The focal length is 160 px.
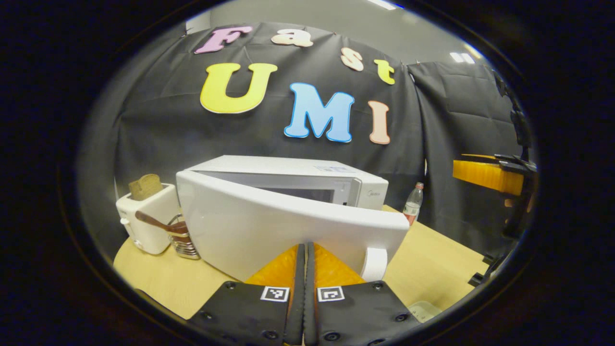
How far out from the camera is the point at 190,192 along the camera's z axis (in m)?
0.184

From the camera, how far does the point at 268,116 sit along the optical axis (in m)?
0.615

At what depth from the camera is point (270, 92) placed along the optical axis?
0.587 metres

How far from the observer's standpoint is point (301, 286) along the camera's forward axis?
7.1 centimetres

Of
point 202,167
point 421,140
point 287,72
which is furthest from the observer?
point 421,140

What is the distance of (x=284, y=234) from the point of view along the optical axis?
0.154 metres

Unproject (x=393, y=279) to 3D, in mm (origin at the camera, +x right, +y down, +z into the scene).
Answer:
(227, 308, 267)

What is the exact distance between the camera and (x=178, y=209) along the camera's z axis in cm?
36.6

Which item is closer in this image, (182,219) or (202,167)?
(202,167)

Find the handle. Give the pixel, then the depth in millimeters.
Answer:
[374, 264], 116 millimeters

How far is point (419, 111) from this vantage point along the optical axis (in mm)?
879

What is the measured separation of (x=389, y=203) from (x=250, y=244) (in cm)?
98.4

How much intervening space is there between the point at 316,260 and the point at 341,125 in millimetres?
764

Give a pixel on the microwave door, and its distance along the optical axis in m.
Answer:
(288, 230), 0.152 m

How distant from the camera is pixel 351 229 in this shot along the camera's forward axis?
135mm

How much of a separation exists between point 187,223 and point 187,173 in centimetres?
11.3

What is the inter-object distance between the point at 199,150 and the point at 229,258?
21.03 inches

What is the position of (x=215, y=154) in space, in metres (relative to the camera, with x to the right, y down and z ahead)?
(-0.385, -0.110, 0.557)

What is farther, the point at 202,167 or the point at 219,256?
the point at 202,167
